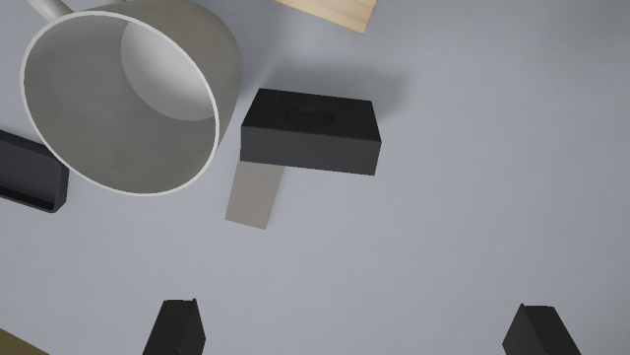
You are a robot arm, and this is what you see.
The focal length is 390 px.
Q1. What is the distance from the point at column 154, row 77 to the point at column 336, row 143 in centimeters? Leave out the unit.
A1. 12

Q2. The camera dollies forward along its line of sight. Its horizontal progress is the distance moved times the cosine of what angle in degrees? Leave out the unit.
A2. 59

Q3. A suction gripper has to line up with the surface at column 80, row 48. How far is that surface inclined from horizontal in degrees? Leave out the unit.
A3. 86

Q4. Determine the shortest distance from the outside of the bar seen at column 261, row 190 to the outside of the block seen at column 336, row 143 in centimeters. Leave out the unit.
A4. 2

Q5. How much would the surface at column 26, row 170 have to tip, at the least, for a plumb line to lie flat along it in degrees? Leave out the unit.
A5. 90

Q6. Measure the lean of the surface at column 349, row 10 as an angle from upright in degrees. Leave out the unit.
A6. 90

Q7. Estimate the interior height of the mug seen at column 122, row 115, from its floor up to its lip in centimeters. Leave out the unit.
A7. 8

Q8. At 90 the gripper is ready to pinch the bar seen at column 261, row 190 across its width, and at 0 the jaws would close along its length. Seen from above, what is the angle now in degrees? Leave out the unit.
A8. 74

